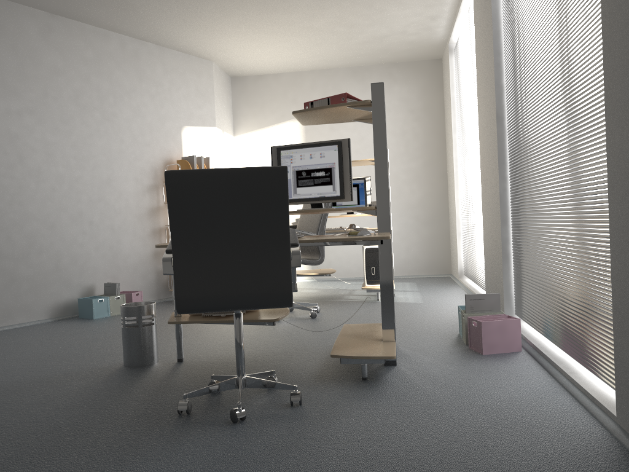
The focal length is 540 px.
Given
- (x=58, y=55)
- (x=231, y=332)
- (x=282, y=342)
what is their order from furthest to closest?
(x=58, y=55) > (x=231, y=332) > (x=282, y=342)

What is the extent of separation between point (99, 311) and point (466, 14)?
481cm

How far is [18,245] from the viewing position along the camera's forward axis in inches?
197

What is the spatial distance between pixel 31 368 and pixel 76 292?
2.19m

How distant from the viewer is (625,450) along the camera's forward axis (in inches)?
71.5

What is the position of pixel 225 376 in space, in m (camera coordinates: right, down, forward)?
(-0.43, 0.67, 2.61)

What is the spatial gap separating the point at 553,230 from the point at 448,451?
153cm

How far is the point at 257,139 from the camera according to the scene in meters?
7.86

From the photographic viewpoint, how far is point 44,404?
8.62 ft

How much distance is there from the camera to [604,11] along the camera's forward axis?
75.7 inches

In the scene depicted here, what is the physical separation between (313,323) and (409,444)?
8.20 feet

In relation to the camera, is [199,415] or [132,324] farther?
[132,324]

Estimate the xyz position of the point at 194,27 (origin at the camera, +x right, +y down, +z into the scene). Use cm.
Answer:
(-130, -225, 589)

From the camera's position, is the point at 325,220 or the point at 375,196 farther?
the point at 375,196

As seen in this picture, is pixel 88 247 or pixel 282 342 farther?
pixel 88 247

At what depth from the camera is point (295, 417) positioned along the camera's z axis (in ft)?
7.48

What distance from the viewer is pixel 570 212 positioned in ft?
8.55

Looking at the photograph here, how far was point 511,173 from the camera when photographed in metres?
3.83

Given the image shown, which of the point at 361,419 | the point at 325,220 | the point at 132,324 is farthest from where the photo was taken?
the point at 325,220

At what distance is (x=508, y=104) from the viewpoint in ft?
12.5

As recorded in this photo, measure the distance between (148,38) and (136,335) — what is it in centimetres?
411

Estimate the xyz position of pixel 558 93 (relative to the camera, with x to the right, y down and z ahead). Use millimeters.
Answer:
(1209, -709, 2703)

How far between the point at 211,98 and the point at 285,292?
5.33 metres
